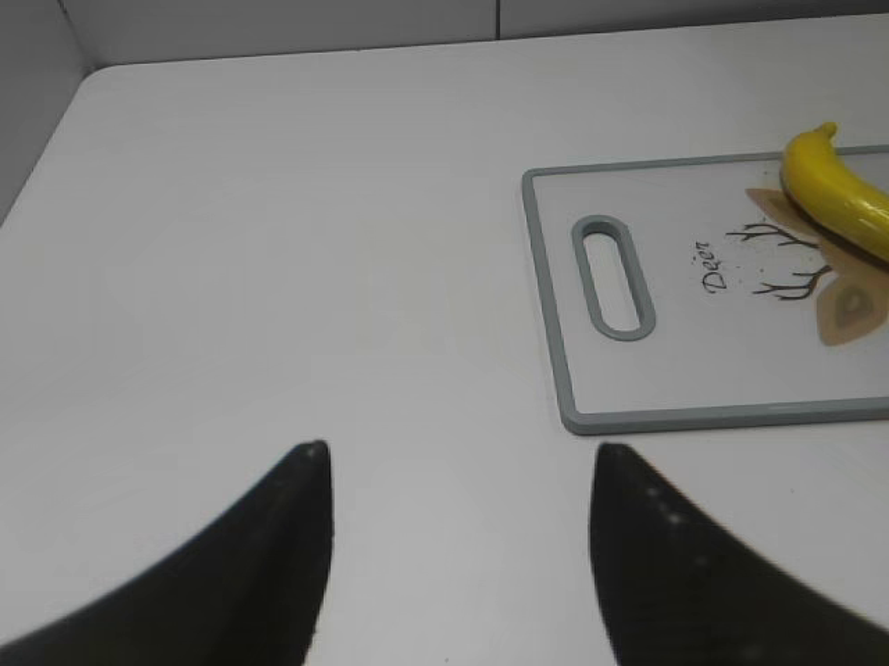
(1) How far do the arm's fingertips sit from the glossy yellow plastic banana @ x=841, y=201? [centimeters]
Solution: 41.9 centimeters
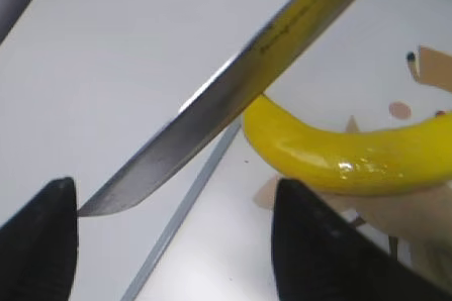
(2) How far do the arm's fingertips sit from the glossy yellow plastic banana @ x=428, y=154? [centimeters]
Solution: 21.2 centimeters
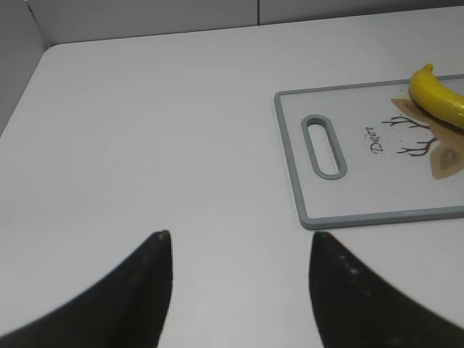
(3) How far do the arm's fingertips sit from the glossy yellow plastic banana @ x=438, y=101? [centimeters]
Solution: 42.6 centimeters
